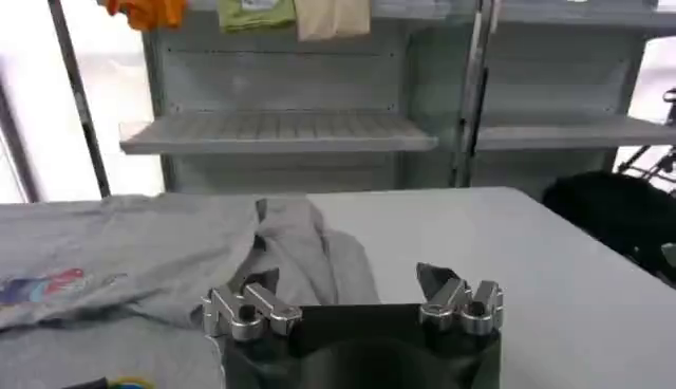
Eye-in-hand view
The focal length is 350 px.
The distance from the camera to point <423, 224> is 43.0 centimeters.
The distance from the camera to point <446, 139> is 103.6 centimeters.
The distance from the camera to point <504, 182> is 155.0 centimeters.
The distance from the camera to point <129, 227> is 40.4 centimeters.
